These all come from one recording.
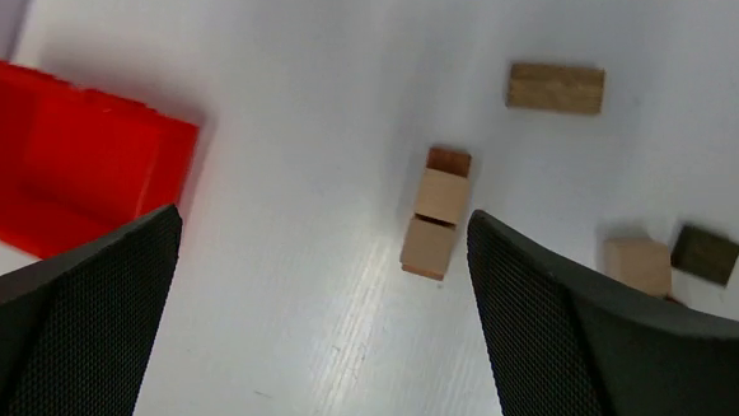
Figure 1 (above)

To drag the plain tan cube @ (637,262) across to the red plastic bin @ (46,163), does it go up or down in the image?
Up.

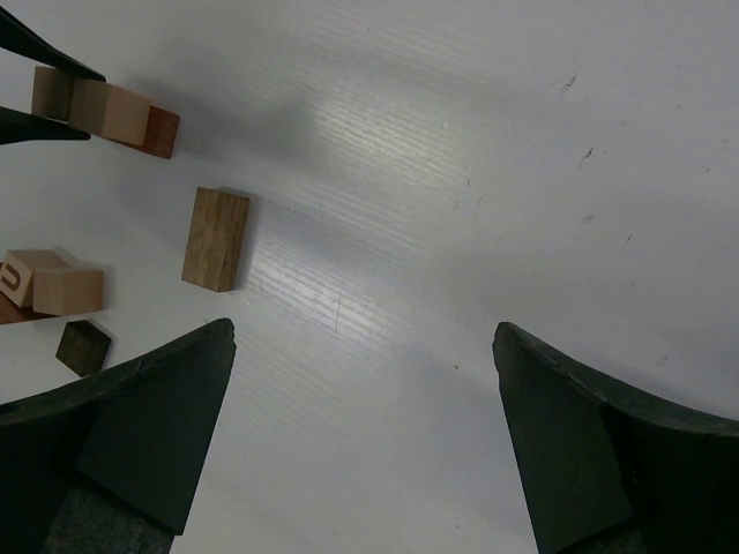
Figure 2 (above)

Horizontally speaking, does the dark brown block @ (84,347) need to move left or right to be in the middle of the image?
Right.

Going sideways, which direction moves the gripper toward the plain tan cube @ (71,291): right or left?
Left.

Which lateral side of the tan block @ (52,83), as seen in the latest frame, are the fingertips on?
Right.

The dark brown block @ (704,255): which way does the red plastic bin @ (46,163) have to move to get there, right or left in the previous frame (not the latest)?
Right.

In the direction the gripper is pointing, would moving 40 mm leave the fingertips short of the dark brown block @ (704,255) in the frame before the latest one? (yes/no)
Yes.

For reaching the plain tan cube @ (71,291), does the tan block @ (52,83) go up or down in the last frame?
Down.

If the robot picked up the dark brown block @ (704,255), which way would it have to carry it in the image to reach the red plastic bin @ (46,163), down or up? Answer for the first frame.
Up.

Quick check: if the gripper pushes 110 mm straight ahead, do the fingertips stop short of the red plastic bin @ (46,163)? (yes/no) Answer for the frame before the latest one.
Yes.

